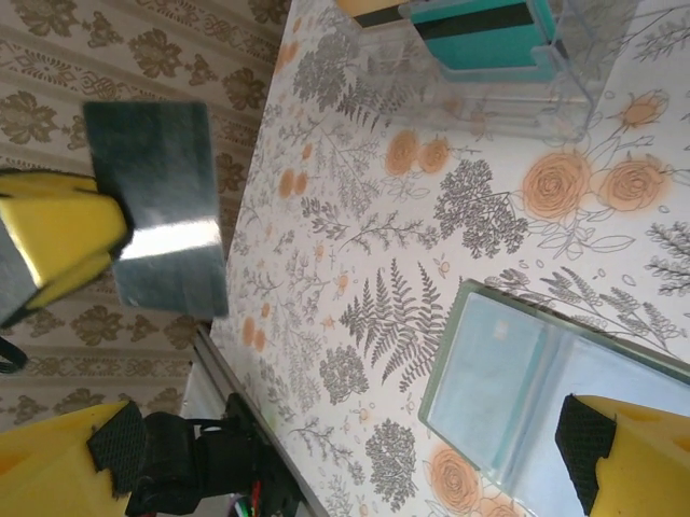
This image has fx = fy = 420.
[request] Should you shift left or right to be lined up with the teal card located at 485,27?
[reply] right
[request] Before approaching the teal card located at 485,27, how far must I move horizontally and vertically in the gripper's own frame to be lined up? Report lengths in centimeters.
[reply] 7.5 right, 9.0 up
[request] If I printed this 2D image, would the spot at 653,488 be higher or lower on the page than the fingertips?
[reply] lower
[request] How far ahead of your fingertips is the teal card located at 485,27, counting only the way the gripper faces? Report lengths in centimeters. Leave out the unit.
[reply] 18.9
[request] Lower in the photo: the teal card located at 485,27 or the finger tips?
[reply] the finger tips
